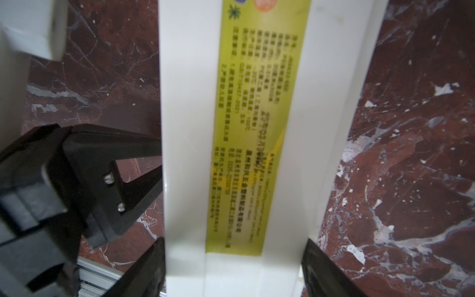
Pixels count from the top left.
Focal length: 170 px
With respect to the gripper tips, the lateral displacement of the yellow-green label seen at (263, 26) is 10 mm to the right.
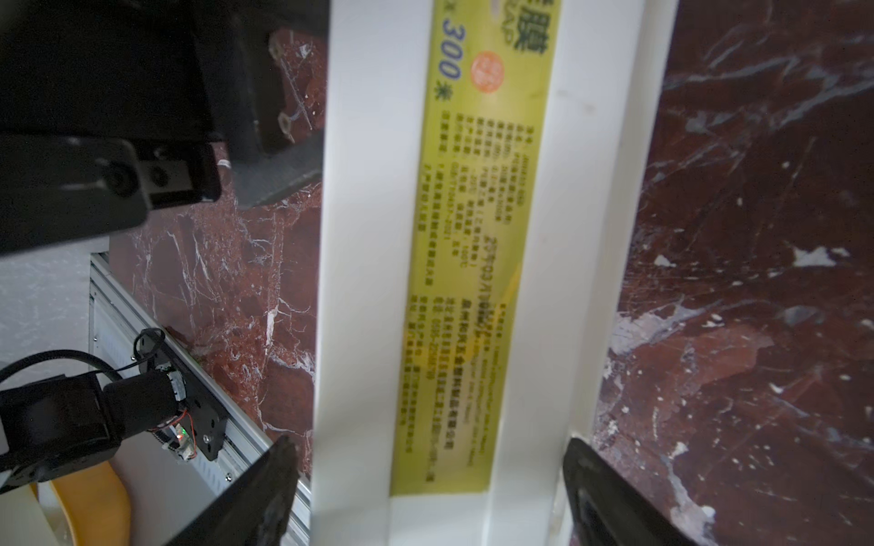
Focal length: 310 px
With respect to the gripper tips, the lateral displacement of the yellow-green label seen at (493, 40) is 14 mm to the right.
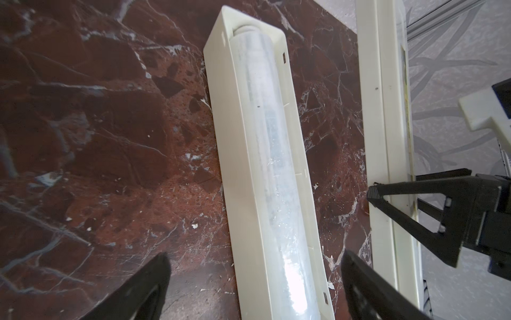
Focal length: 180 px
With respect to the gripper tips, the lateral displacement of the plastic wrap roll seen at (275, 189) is 21 mm to the right.
